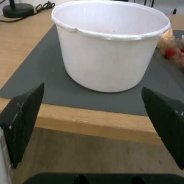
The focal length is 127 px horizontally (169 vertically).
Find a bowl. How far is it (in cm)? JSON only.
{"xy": [108, 48], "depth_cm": 18.5}
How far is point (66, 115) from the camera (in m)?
0.208
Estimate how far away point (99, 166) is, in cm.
94.5
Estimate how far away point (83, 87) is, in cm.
25.3
